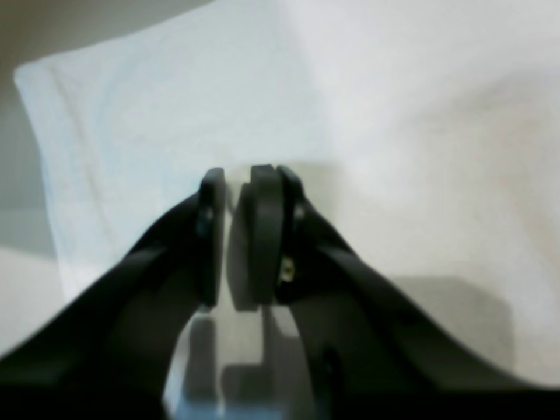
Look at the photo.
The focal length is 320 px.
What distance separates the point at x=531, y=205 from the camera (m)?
0.121m
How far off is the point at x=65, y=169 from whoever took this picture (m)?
0.131m
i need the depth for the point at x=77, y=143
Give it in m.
0.133m
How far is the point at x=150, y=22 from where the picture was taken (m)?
0.140m
